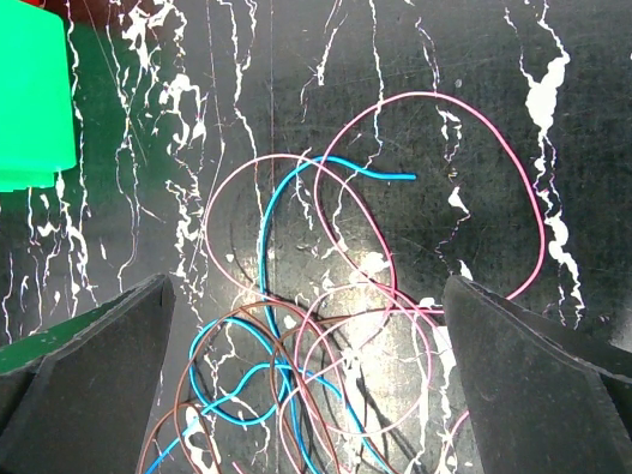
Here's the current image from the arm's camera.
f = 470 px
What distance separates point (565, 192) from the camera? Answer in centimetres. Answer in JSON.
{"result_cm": 18.1}
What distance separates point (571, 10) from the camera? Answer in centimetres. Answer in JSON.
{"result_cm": 17.6}
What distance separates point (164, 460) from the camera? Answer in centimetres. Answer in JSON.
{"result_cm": 28.6}
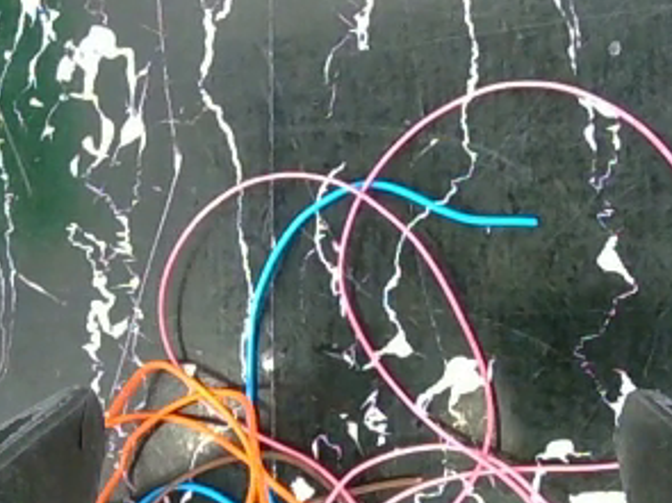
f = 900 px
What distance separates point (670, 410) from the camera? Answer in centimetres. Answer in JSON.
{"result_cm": 12.8}
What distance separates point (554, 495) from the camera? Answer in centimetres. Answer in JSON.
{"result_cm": 20.9}
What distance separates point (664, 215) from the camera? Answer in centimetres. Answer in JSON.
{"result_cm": 20.1}
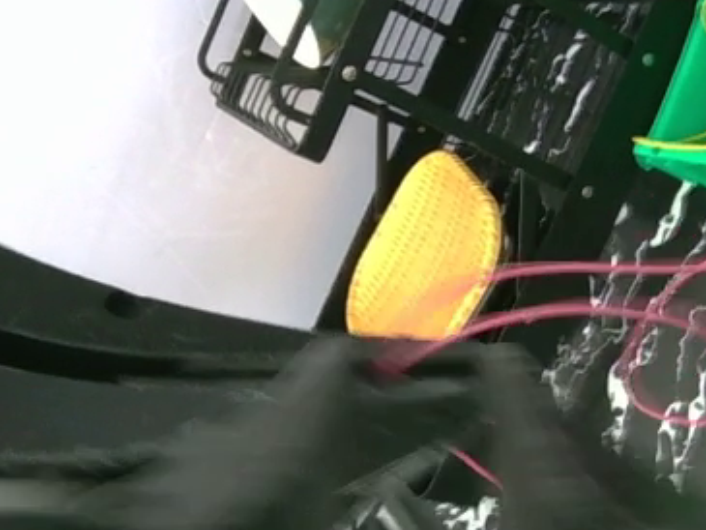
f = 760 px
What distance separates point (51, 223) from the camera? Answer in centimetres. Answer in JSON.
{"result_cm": 70.6}
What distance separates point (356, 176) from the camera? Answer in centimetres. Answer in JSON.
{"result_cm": 79.4}
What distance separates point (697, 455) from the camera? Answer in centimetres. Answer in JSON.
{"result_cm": 43.7}
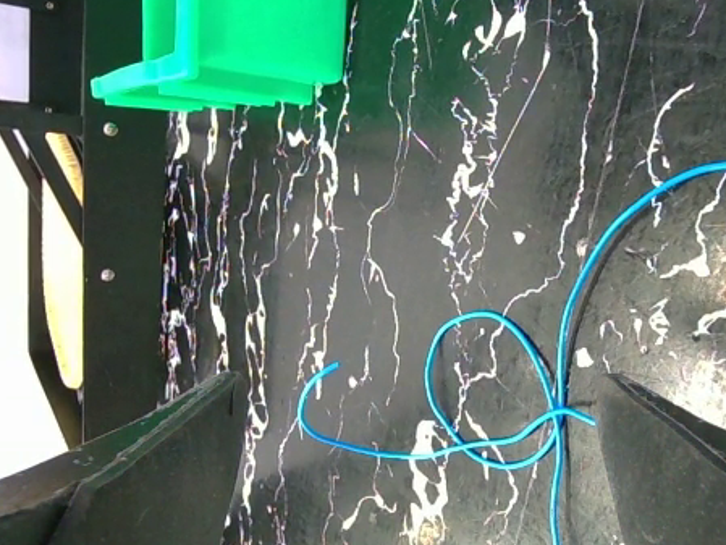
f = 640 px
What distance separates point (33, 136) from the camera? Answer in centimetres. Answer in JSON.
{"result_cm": 40.6}
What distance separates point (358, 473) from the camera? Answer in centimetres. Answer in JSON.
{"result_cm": 31.0}
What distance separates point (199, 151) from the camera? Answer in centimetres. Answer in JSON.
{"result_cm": 45.0}
